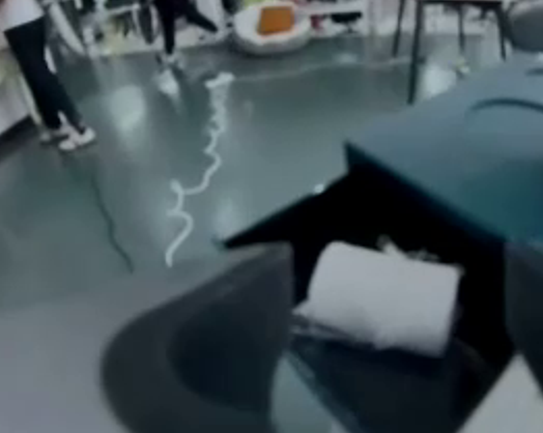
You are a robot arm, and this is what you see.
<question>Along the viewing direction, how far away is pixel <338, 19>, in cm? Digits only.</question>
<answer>369.7</answer>
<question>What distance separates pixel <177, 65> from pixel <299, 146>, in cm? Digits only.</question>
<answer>259.1</answer>
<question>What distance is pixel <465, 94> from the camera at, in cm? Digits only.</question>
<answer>19.5</answer>
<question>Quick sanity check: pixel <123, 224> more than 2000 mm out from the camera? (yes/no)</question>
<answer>no</answer>
